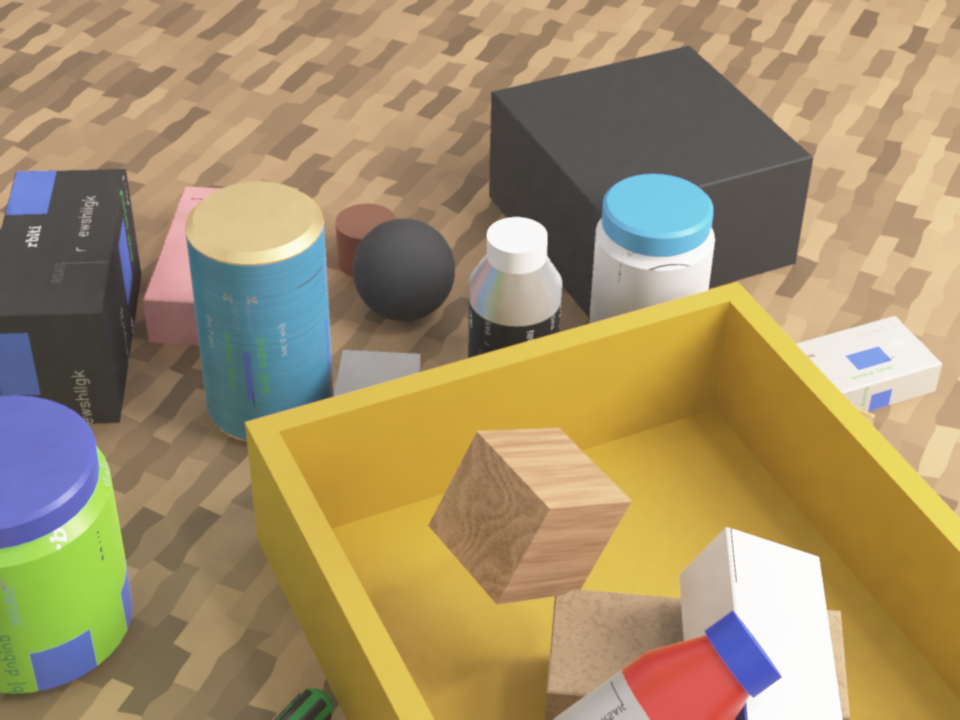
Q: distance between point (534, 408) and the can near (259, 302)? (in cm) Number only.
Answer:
14
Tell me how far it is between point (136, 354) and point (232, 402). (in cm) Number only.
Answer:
10
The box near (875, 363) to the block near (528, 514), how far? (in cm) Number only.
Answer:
29
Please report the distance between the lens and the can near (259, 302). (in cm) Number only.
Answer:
79
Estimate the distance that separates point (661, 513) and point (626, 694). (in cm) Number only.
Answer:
22
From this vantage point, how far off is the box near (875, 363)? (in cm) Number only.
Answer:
88
